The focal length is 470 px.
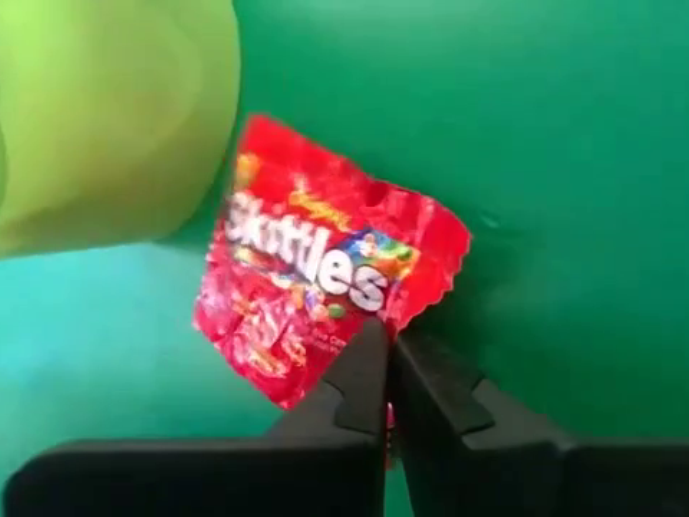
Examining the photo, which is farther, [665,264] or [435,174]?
[435,174]

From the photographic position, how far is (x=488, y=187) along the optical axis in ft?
0.334

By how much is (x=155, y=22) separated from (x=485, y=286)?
0.107 m

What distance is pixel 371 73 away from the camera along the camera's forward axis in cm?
12.2

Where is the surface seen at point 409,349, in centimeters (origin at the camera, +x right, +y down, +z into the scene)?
(1.2, 1.7, 8.5)

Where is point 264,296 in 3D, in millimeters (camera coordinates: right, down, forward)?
(-22, 10, 128)

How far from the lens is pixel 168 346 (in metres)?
0.179

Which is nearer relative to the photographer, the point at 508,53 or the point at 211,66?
the point at 508,53

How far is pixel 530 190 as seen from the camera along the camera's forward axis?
9.6cm

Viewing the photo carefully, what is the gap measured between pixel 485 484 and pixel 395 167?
0.267 ft

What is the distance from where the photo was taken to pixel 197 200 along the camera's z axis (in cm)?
15.8

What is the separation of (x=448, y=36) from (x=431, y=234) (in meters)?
0.047

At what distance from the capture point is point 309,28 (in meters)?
0.136

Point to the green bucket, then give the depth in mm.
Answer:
(53,131), 106 mm

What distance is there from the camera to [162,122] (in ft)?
0.424

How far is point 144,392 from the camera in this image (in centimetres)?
19.1

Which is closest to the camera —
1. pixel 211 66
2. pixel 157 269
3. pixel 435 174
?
pixel 435 174

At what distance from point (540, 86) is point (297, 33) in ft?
0.249
